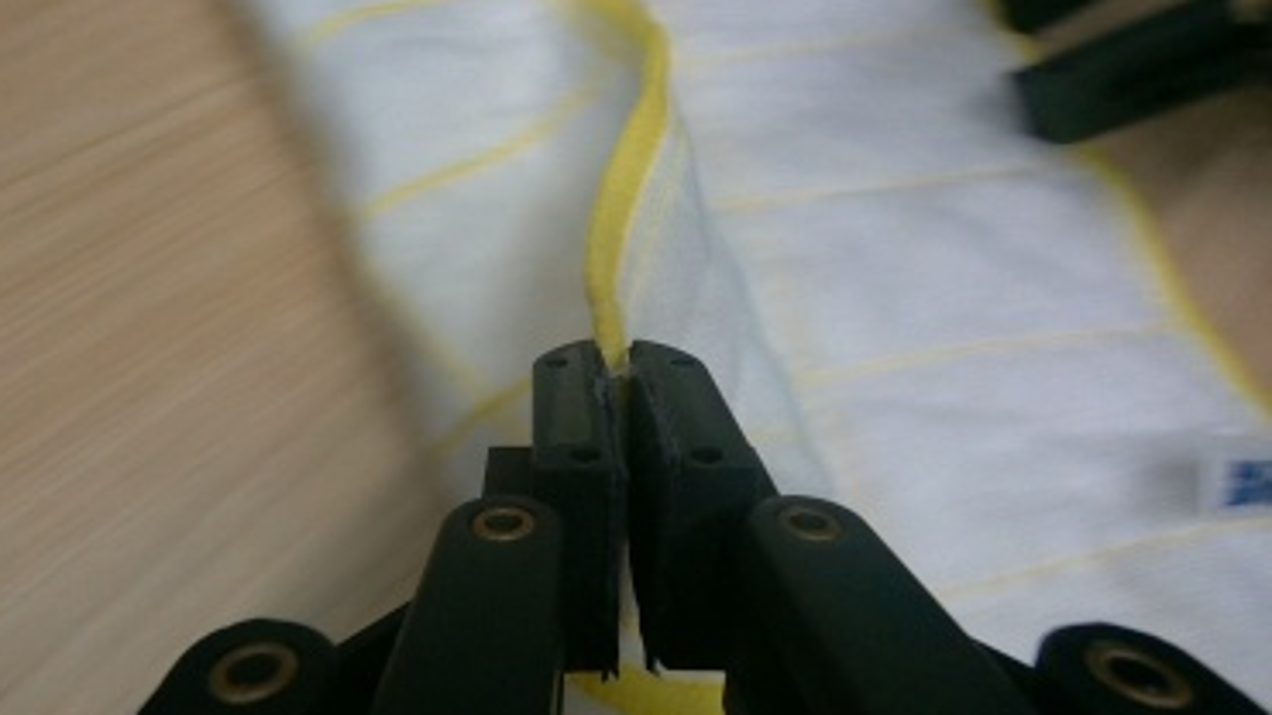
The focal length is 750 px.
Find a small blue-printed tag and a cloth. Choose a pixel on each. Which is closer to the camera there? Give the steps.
Small blue-printed tag: pixel (1239, 455), depth ≈ 15.0 cm
Cloth: pixel (706, 163), depth ≈ 17.8 cm
Depths: 15.0 < 17.8
Closer: small blue-printed tag
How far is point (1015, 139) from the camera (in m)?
0.185
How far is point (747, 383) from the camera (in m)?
0.153
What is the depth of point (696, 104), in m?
0.186
